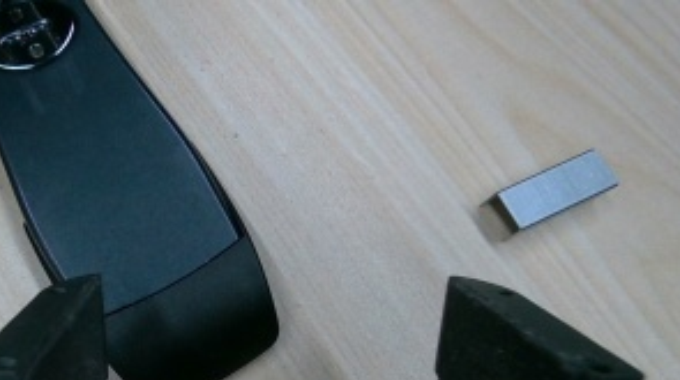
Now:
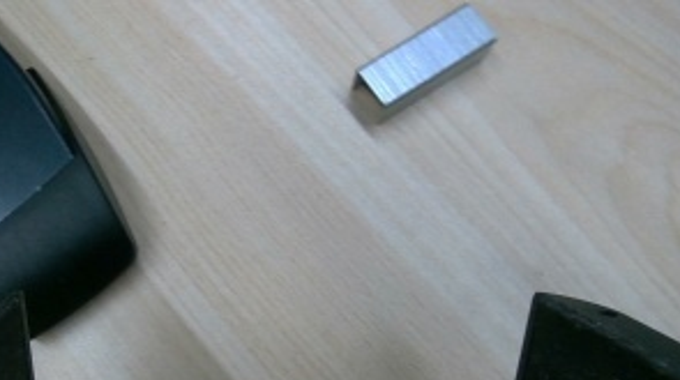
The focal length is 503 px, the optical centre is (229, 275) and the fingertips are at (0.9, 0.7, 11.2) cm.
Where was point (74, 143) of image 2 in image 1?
[240, 223]
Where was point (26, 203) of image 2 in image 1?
[192, 273]
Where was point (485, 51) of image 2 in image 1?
[603, 192]
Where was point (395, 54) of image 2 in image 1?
[528, 183]
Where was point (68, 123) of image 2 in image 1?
[231, 200]
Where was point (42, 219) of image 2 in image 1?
[204, 291]
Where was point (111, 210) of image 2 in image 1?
[267, 290]
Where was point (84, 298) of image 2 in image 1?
[224, 372]
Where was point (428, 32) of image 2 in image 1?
[556, 168]
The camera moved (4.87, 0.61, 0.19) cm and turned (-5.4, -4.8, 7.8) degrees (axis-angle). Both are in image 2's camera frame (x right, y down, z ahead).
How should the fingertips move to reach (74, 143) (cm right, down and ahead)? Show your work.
Same point in image 1: (240, 223)
Lens distortion: small
With the camera's turn undone = (240, 223) rotated by (5.4, 4.8, -7.8) degrees = (272, 170)
Parallax in x = 272 - 74 = 198 px
Pixels from centre = 272 - 229 = 43 px
Depth = (focal length * move right - pixels from centre * move ahead) / parallax = (503 * 4.87 - 43 * 0.19) / 198 = (2449.61 - 8.17) / 198 = 2441.44 / 198 = 12.3 cm
Right of the camera = (x - centre x) * depth / focal length = (74 - 229) * 12.3 / 503 = -3.8 cm
Down from the camera = (y - centre y) * depth / focal length = (143 - 275) * 12.3 / 503 = -3.2 cm
From the fingertips = (right, down, depth) - fingertips = (-3.8, -3.2, 12.3) - (0.9, 0.7, 11.2) = (-4.7, -3.9, 1.1) cm
Is that point where the fingertips would close? no
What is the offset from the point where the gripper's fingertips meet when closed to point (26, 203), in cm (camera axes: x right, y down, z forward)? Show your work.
Same point in image 1: (192, 273)
Lens distortion: small
With the camera's turn undone = (192, 273) rotated by (5.4, 4.8, -7.8) degrees = (231, 228)
Parallax in x = 231 - 26 = 205 px
Pixels from centre = 231 - 229 = 2 px
Depth = (focal length * move right - pixels from centre * move ahead) / parallax = (503 * 4.87 - 2 * 0.19) / 205 = (2449.61 - 0.38) / 205 = 2449.23 / 205 = 11.9 cm
Right of the camera = (x - centre x) * depth / focal length = (26 - 229) * 11.9 / 503 = -4.8 cm
Down from the camera = (y - centre y) * depth / focal length = (203 - 275) * 11.9 / 503 = -1.7 cm
From the fingertips = (right, down, depth) - fingertips = (-4.8, -1.7, 11.9) - (0.9, 0.7, 11.2) = (-5.7, -2.4, 0.7) cm
Is that point where the fingertips would close? no
